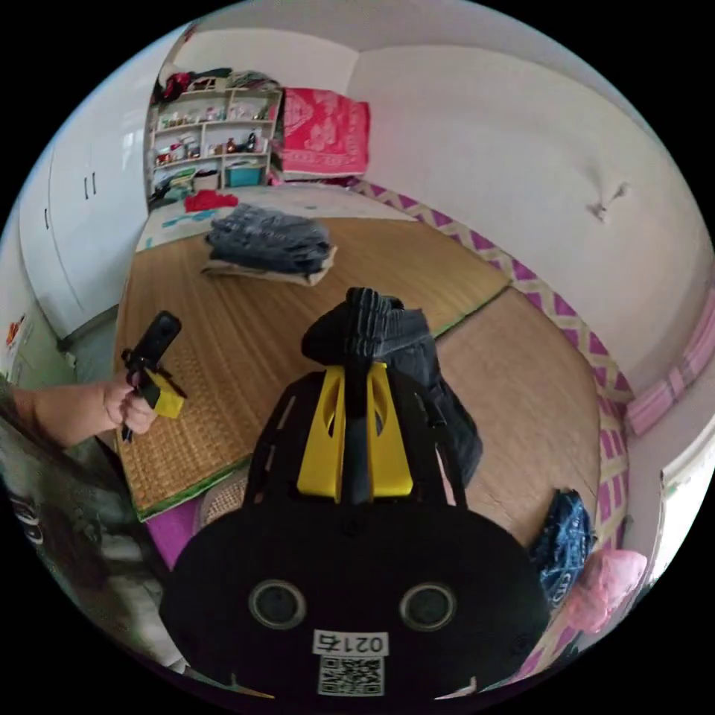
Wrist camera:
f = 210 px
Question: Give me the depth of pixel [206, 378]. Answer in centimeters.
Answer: about 35.6 cm

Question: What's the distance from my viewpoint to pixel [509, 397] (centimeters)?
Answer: about 53.7 cm

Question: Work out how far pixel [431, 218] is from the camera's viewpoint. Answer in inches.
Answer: about 59.9 in

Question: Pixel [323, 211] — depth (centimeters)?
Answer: about 115.3 cm

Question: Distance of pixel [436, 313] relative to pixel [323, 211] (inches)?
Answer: about 42.0 in

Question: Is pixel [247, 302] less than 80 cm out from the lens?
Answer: yes

